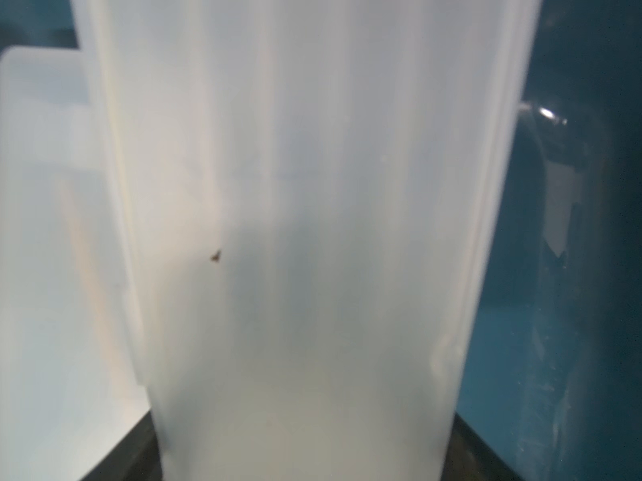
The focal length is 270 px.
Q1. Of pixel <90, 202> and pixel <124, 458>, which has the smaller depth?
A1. pixel <124, 458>

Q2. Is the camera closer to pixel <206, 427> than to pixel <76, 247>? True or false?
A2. true

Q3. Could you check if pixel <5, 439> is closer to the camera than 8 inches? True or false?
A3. true

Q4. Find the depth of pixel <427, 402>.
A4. 3.6 inches

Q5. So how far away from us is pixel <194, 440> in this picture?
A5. 3.1 inches

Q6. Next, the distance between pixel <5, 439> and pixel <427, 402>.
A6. 6.2 inches

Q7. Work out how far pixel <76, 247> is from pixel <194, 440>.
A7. 2.9 inches

